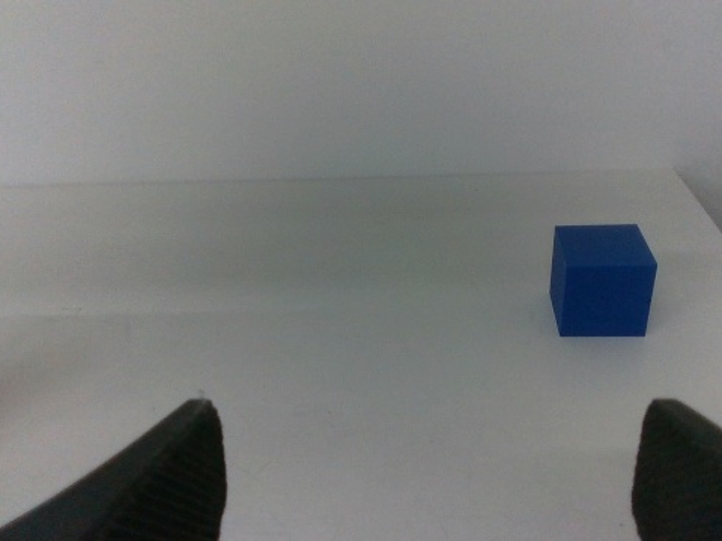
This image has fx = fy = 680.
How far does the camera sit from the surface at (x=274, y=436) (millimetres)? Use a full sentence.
The distance between the lens and the surface at (x=274, y=436) is 363 mm.
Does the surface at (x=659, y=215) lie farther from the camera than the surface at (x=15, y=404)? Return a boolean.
True
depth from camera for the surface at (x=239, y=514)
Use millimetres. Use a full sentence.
Looking through the camera, the surface at (x=239, y=514) is about 323 mm away.
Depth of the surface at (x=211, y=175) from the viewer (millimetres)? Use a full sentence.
The estimated depth of the surface at (x=211, y=175) from the camera is 663 mm.
